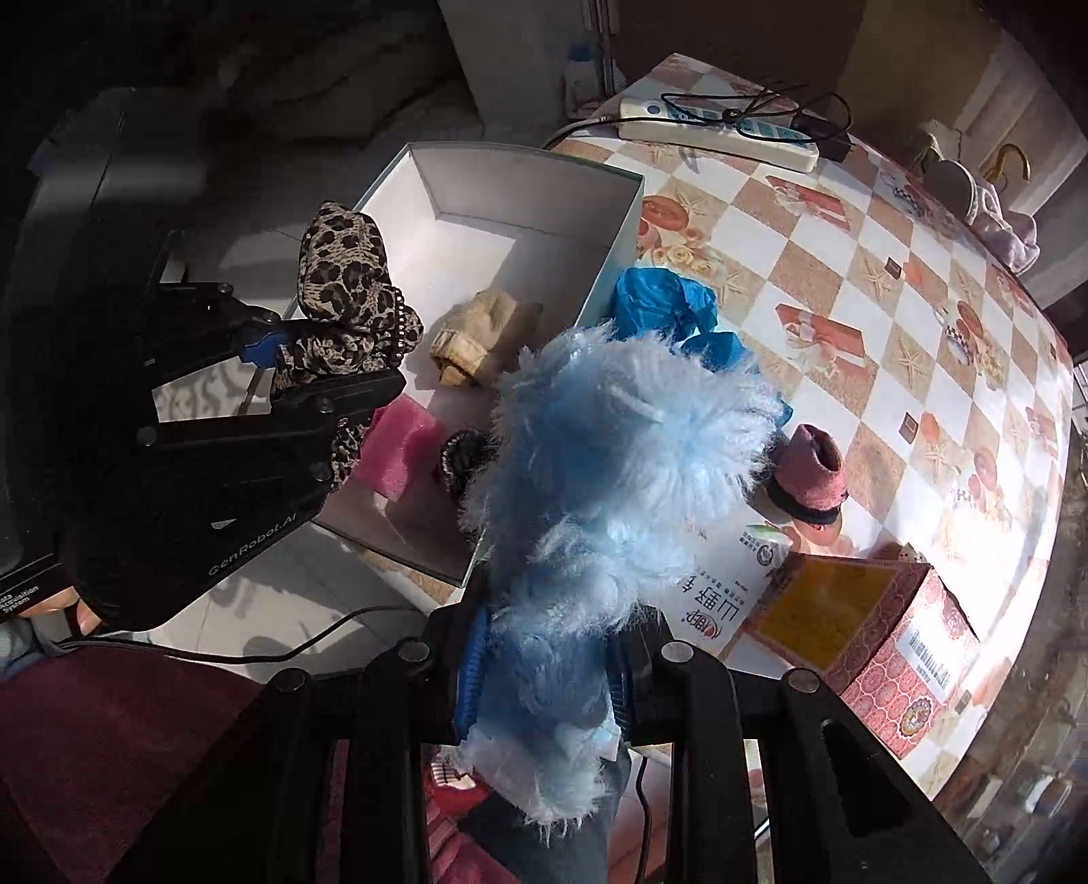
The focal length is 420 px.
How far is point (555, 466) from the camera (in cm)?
8.5
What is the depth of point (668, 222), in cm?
33.0
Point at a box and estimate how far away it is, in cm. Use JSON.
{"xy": [517, 198], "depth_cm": 30.4}
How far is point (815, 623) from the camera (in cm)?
19.1
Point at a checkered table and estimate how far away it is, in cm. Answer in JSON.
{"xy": [885, 286], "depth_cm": 29.2}
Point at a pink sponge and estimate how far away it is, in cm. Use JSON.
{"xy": [402, 443], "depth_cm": 29.1}
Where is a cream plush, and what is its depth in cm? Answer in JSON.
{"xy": [483, 334], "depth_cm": 27.8}
